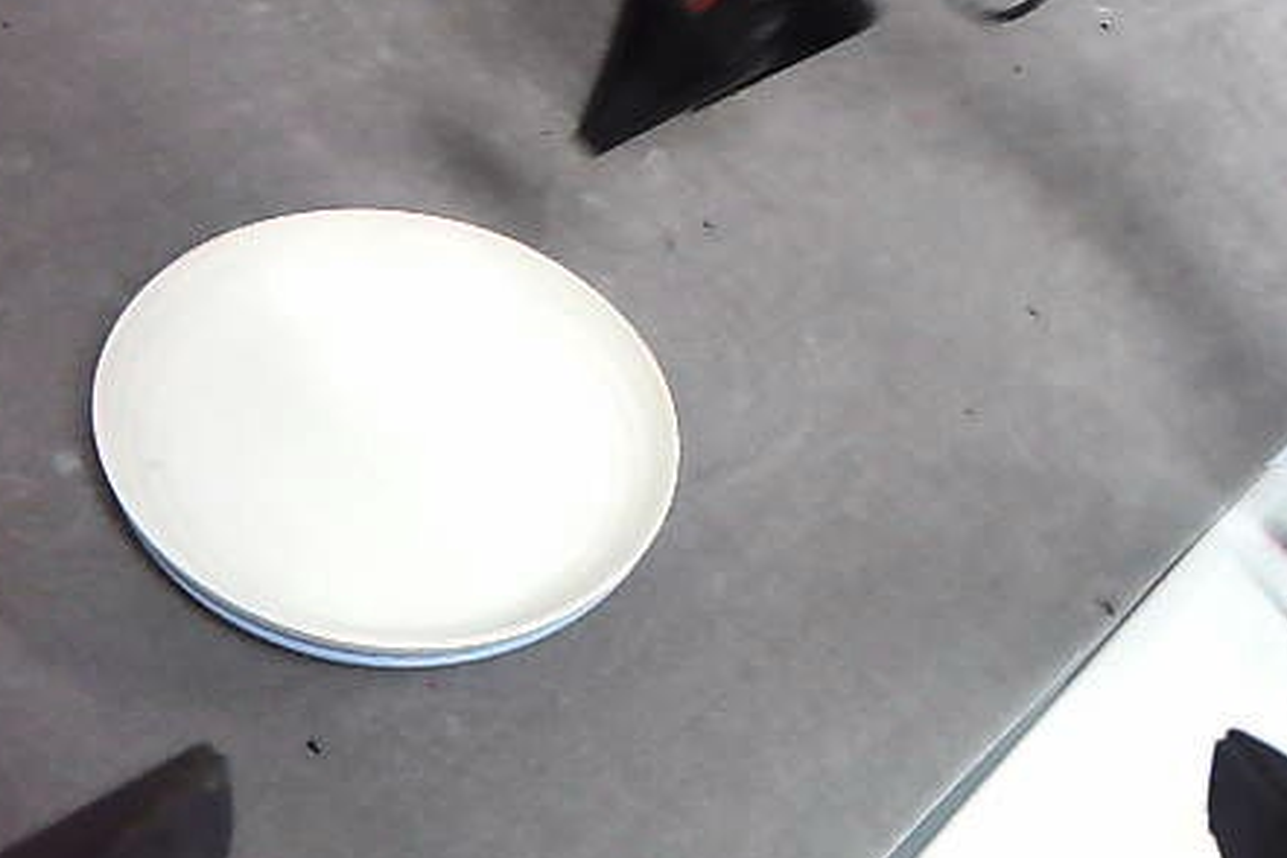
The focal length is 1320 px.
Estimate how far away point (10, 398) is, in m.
0.472
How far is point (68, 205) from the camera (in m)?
0.525
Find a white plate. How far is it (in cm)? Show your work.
Position in the image: (389, 439)
Opposite edges: (97, 437), (675, 437)
Size in pixels = 675 - 97 = 578 px
Physical size ≈ 20.7 cm
Depth = focal length * physical size / size in pixels = 1320 * 20.7 / 578 = 47.3 cm
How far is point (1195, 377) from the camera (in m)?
0.652
